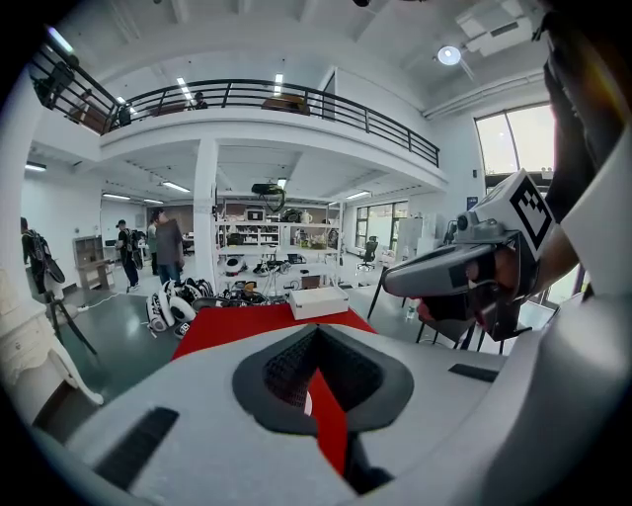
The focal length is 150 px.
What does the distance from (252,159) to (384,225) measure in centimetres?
524.6

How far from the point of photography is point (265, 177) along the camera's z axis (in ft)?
13.13

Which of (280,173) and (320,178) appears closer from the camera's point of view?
(280,173)

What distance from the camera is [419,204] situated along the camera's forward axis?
13.503 feet

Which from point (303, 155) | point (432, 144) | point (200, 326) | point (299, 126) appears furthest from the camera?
point (432, 144)

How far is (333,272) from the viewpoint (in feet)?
8.45

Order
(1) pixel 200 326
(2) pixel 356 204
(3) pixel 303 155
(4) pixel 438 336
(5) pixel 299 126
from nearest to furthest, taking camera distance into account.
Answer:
1. (1) pixel 200 326
2. (4) pixel 438 336
3. (5) pixel 299 126
4. (3) pixel 303 155
5. (2) pixel 356 204

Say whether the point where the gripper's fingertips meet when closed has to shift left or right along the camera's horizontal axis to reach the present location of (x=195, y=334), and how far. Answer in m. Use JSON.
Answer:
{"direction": "left", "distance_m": 0.441}

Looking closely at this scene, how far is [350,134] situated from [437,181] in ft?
9.20

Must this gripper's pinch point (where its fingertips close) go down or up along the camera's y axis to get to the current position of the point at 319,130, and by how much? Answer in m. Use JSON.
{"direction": "up", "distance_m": 1.913}

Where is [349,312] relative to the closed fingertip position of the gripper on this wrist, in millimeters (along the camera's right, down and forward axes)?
(144, 231, 531)

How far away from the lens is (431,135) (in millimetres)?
3135

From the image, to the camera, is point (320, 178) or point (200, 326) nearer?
point (200, 326)

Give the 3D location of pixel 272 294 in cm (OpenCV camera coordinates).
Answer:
(-65.4, 65.6, 214.5)

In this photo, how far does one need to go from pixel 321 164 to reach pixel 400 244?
3.43 metres

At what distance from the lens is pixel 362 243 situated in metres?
6.35

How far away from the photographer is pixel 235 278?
206.1 cm

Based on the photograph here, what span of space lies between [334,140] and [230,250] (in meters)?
2.36

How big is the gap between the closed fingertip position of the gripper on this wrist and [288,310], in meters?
0.59

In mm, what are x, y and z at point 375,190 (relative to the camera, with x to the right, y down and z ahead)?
(2213, -2222, 5063)

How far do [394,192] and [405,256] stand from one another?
4419mm

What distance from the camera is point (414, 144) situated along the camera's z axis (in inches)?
114.22

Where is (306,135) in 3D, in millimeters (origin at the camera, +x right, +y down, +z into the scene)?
(-136, -1738, 1935)

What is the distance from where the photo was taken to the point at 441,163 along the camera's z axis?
3188 mm

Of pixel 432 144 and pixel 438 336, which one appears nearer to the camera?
pixel 438 336

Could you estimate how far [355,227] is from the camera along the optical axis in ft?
21.04

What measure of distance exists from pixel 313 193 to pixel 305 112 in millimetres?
3834
